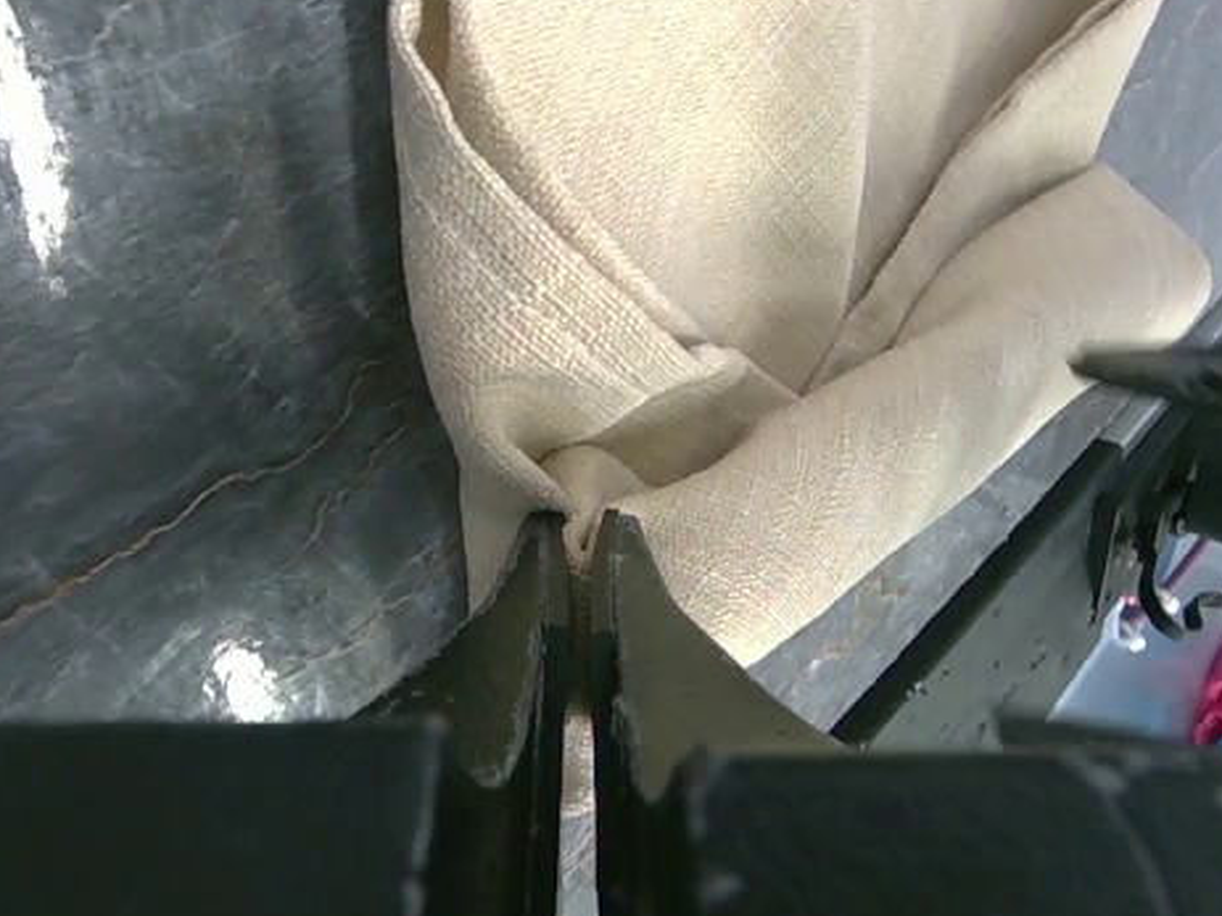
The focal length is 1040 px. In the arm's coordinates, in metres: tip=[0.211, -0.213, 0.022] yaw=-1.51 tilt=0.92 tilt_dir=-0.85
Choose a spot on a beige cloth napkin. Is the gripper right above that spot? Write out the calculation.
Beige cloth napkin: at (766, 51)
Where the gripper would land: (501, 501)
Error right in the image ≈ 0.056 m
Error up in the image ≈ 0.065 m
Image right, in the arm's axes = (cos(yaw), sin(yaw)) = (cos(-1.51), sin(-1.51)) = (0.061, -0.998)
Image up, in the arm's axes = (-sin(yaw), cos(yaw)) = (0.998, 0.061)
Move = error right · image right + error up · image up = 0.056 · (0.061, -0.998) + 0.065 · (0.998, 0.061) = (0.068, -0.052) m
Goal = tip + move = (0.211, -0.213) + (0.068, -0.052) = (0.279, -0.265) m
Length of the move = √(0.068² + (-0.052)²) = 0.086 m
Lined up (within 0.02 m)? 0.086 ≥ 0.02, so no
